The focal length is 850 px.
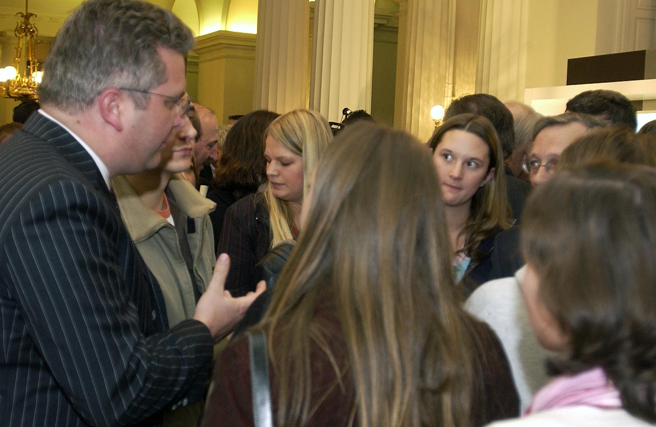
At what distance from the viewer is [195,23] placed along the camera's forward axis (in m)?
19.0

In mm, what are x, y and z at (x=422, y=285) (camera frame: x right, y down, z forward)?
(146, 111, 1314)

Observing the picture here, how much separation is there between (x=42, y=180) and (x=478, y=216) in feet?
5.90

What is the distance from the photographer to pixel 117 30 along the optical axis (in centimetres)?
162

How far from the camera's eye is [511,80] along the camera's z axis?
31.6ft

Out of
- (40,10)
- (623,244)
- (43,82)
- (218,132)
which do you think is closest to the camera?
(623,244)

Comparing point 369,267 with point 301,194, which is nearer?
point 369,267

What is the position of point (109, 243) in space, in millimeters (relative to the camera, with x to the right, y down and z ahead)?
(-391, 54, 1492)

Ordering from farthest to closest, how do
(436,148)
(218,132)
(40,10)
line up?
(40,10), (218,132), (436,148)

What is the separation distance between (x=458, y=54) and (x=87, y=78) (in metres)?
9.92

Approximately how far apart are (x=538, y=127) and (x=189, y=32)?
71.5 inches

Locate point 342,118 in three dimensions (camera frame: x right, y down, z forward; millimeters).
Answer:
(139, -932, 8319)

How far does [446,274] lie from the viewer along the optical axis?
1341mm

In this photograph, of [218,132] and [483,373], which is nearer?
[483,373]

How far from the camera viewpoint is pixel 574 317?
1.02 m

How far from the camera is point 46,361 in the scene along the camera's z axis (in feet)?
4.67

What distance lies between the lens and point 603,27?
10.4 m

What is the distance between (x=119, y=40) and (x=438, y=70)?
31.6 feet

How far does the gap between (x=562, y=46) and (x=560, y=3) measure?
504 mm

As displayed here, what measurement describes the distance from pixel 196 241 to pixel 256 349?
1361 mm

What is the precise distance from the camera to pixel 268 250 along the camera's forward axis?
3.23 meters

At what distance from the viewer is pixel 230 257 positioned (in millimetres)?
3293

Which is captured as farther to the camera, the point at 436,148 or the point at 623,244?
the point at 436,148
